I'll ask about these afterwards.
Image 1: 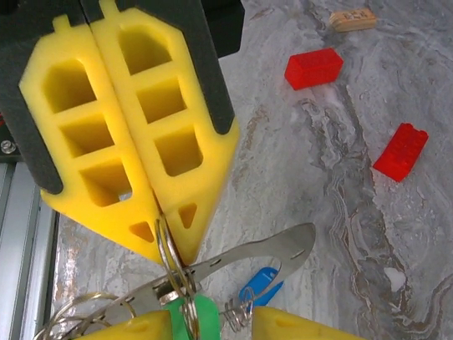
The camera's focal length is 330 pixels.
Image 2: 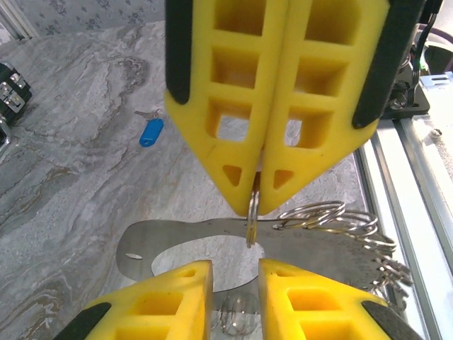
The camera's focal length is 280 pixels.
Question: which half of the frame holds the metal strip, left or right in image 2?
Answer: right

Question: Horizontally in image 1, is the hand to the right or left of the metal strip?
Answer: right

